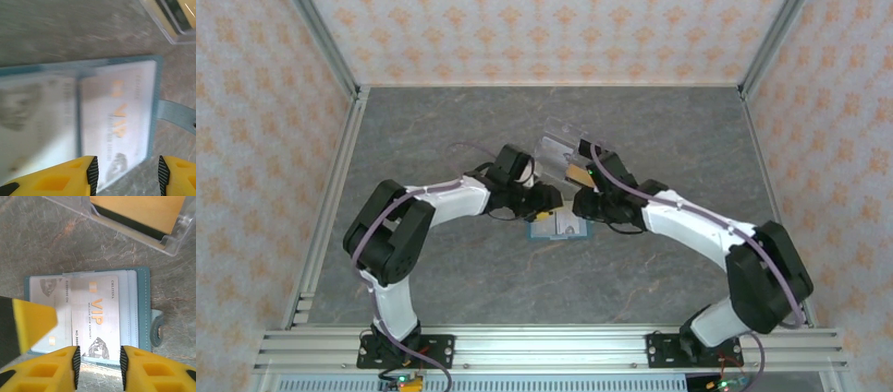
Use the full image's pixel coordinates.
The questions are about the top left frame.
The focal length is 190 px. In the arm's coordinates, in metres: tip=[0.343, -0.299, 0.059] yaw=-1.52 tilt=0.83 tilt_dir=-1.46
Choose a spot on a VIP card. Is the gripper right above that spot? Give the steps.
VIP card: pixel (118, 123)
Going straight down, the gripper lands at: (85, 135)
Error right in the image: about 0.029 m
Error up in the image: about -0.004 m
Image right, in the arm's axes = (cos(yaw), sin(yaw)) = (cos(-1.52), sin(-1.52)) = (0.051, -0.999)
Image up, in the arm's axes = (-sin(yaw), cos(yaw)) = (0.999, 0.051)
Move = error right * image right + error up * image up = 0.029 * (0.051, -0.999) + (-0.004) * (0.999, 0.051) = (-0.003, -0.029) m
New position = tip + move = (0.343, -0.299) + (-0.003, -0.029) = (0.340, -0.328) m
Distance to move = sqrt((-0.003)^2 + (-0.029)^2) = 0.029 m
Lined up (within 0.02 m)? 0.029 >= 0.02, so no
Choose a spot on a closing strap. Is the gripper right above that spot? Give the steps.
Closing strap: pixel (184, 118)
Going straight down, the gripper lands at: (85, 135)
Error right in the image: about 0.085 m
Error up in the image: about -0.015 m (as if seen from straight overhead; perspective puts the point's pixel above the landing spot)
Image right, in the arm's axes = (cos(yaw), sin(yaw)) = (cos(-1.52), sin(-1.52)) = (0.051, -0.999)
Image up, in the arm's axes = (-sin(yaw), cos(yaw)) = (0.999, 0.051)
Move = error right * image right + error up * image up = 0.085 * (0.051, -0.999) + (-0.015) * (0.999, 0.051) = (-0.011, -0.086) m
New position = tip + move = (0.343, -0.299) + (-0.011, -0.086) = (0.332, -0.385) m
Distance to move = sqrt((-0.011)^2 + (-0.086)^2) = 0.087 m
Lined up (within 0.02 m)? 0.087 >= 0.02, so no
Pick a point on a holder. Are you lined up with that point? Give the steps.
Holder: pixel (71, 69)
Going straight down, the gripper lands at: (85, 135)
Error right in the image: about -0.001 m
Error up in the image: about 0.042 m
Image right, in the arm's axes = (cos(yaw), sin(yaw)) = (cos(-1.52), sin(-1.52)) = (0.051, -0.999)
Image up, in the arm's axes = (-sin(yaw), cos(yaw)) = (0.999, 0.051)
Move = error right * image right + error up * image up = -0.001 * (0.051, -0.999) + 0.042 * (0.999, 0.051) = (0.042, 0.003) m
New position = tip + move = (0.343, -0.299) + (0.042, 0.003) = (0.385, -0.296) m
Distance to move = sqrt(0.042^2 + 0.003^2) = 0.042 m
Lined up (within 0.02 m)? 0.042 >= 0.02, so no
